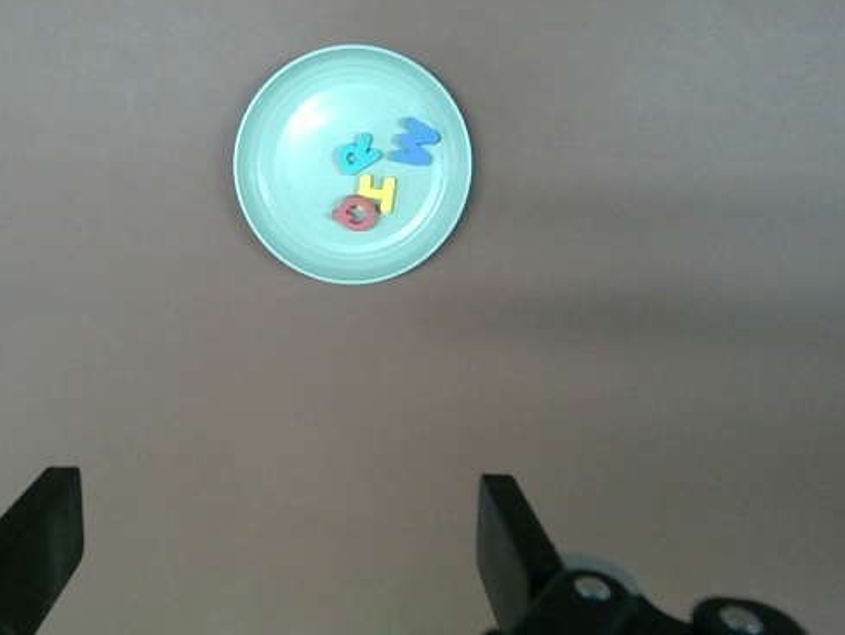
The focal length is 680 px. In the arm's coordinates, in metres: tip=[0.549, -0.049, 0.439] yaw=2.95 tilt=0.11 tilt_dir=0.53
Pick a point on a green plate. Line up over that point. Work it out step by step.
Green plate: pixel (292, 169)
Where the gripper would land: (351, 245)
Gap right in the picture ≈ -0.050 m
Gap up in the picture ≈ 0.067 m
Picture right, in the arm's axes = (cos(yaw), sin(yaw)) = (cos(2.95), sin(2.95)) = (-0.982, 0.190)
Picture up, in the arm's axes = (-sin(yaw), cos(yaw)) = (-0.190, -0.982)
Move = gap right × picture right + gap up × picture up = -0.050 × (-0.982, 0.190) + 0.067 × (-0.190, -0.982) = (0.036, -0.075) m
Goal = tip + move = (0.549, -0.049) + (0.036, -0.075) = (0.585, -0.124) m
Length of the move = √(0.036² + (-0.075)²) = 0.083 m
Lined up before the move (within 0.02 m)? 0.083 ≥ 0.02, so no
